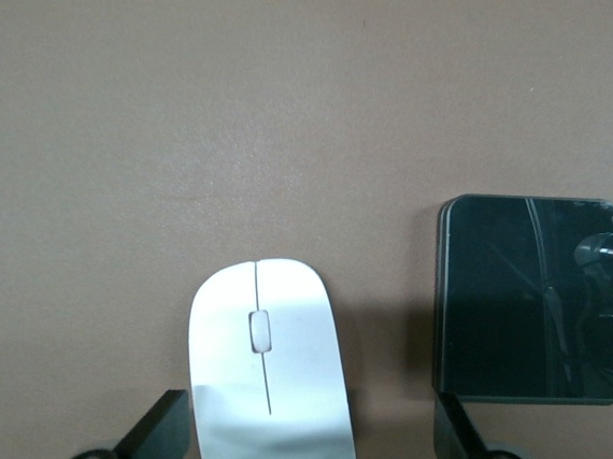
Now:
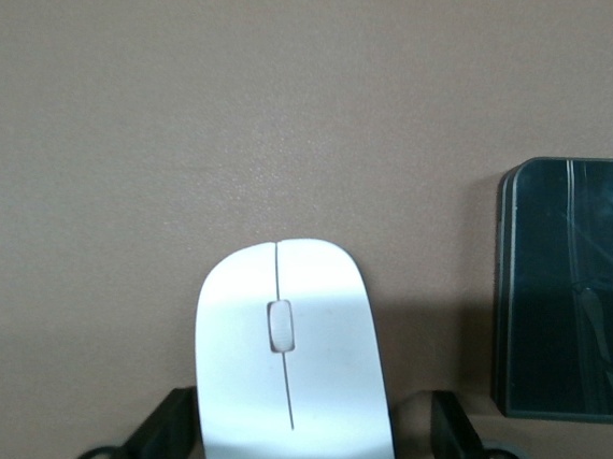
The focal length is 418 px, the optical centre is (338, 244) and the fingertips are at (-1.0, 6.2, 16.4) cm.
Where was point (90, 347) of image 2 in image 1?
[94, 351]
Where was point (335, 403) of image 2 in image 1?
[304, 392]
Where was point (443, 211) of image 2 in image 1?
[393, 234]
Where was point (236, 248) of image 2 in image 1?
[221, 266]
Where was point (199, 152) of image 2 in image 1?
[188, 183]
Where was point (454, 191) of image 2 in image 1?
[402, 218]
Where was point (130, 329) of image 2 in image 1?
[129, 335]
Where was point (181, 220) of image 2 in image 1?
[173, 242]
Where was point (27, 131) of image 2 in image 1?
[34, 163]
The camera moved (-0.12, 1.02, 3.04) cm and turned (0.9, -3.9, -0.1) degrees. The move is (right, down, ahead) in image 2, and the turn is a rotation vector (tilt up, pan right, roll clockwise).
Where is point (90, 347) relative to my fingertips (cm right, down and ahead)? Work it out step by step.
Match in image 1: (94, 351)
Lens distortion: small
With the camera's turn undone = (94, 351) rotated by (-0.9, 3.9, 0.1) degrees = (130, 354)
Disparity in x = 130 - 90 = 40 px
Pixels from centre = 130 - 338 = -208 px
Depth = (focal length × move right - pixels from centre × move ahead) / disparity = (418 × (-0.12) - (-208) × 3.04) / 40 = (-50.16 - (-632.32)) / 40 = 582.16 / 40 = 14.6 cm
Right of the camera ≈ -8.8 cm
Down from the camera ≈ 3.7 cm
Offset = (right, down, depth) - fingertips = (-8.8, 3.7, 14.6) - (-1.0, 6.2, 16.4) = (-7.8, -2.5, -1.8) cm
Between the fingers? no
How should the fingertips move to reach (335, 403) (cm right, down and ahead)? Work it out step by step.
Match in image 1: (304, 392)
Lens distortion: small
With the camera's turn undone = (304, 392) rotated by (-0.9, 3.9, 0.1) degrees = (332, 399)
Disparity in y = 399 - 403 = -4 px, too small to triangulate
Depth by eye ≈ 12.5 cm
Right of the camera = (x - centre x) × depth / focal length = (335 - 338) × 12.5 / 418 = -0.1 cm
Down from the camera = (y - centre y) × depth / focal length = (403 - 244) × 12.5 / 418 = 4.8 cm
Offset = (right, down, depth) - fingertips = (-0.1, 4.8, 12.5) - (-1.0, 6.2, 16.4) = (0.9, -1.4, -3.9) cm
Between the fingers? maybe
